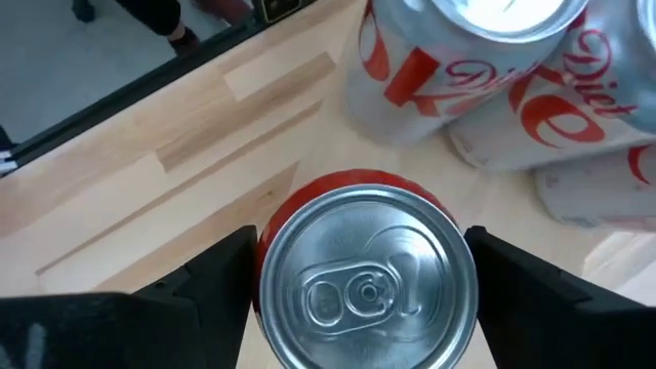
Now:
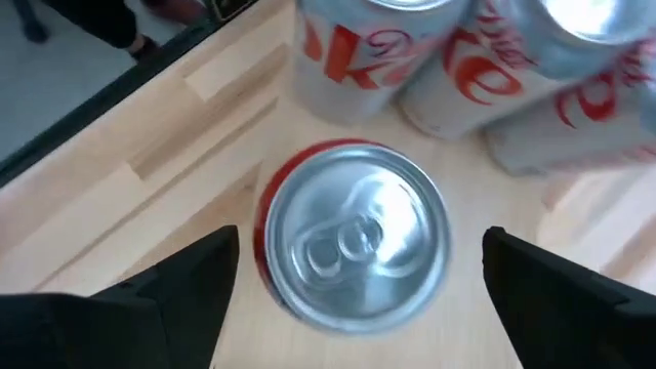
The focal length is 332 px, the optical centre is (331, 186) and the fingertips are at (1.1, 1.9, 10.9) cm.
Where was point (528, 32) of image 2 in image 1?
[627, 77]
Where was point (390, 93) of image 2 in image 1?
[445, 121]
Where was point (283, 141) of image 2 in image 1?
[319, 154]
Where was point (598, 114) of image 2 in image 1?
out of view
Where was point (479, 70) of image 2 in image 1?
[555, 110]
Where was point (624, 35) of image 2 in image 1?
out of view
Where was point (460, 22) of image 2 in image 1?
[546, 58]
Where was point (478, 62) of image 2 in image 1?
[555, 102]
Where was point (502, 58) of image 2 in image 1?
[588, 102]
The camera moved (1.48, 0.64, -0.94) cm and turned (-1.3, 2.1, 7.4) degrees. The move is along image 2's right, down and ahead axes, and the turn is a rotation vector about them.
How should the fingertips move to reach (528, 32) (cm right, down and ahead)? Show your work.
In image 1: (627, 77)
Lens distortion: small
With the camera's turn undone = (627, 77) rotated by (1.3, -2.1, -7.4) degrees = (592, 36)
Shift in x = 592 - 528 = 64 px
Pixels from centre = 592 - 331 = 261 px
Depth = (focal length * move right - pixels from centre * move ahead) / shift = (332 * 1.48 - 261 * (-0.94)) / 64 = (491.36 - (-245.34)) / 64 = 736.7 / 64 = 11.5 cm
Right of the camera = (x - centre x) * depth / focal length = (528 - 331) * 11.5 / 332 = 6.8 cm
Down from the camera = (y - centre y) * depth / focal length = (32 - 186) * 11.5 / 332 = -5.3 cm
From the fingertips = (right, down, depth) - fingertips = (6.8, -5.3, 11.5) - (1.1, 1.9, 10.9) = (5.7, -7.2, 0.6) cm
Between the fingers? no
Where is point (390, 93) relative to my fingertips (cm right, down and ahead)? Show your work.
In image 1: (445, 121)
Lens distortion: small
With the camera's turn undone = (445, 121) rotated by (1.3, -2.1, -7.4) degrees = (422, 101)
Shift in x = 422 - 390 = 32 px
Pixels from centre = 422 - 331 = 91 px
Depth = (focal length * move right - pixels from centre * move ahead) / shift = (332 * 1.48 - 91 * (-0.94)) / 32 = (491.36 - (-85.54)) / 32 = 576.9 / 32 = 18.0 cm
Right of the camera = (x - centre x) * depth / focal length = (390 - 331) * 18.0 / 332 = 3.2 cm
Down from the camera = (y - centre y) * depth / focal length = (93 - 186) * 18.0 / 332 = -5.0 cm
From the fingertips = (right, down, depth) - fingertips = (3.2, -5.0, 18.0) - (1.1, 1.9, 10.9) = (2.1, -6.9, 7.1) cm
Between the fingers? no
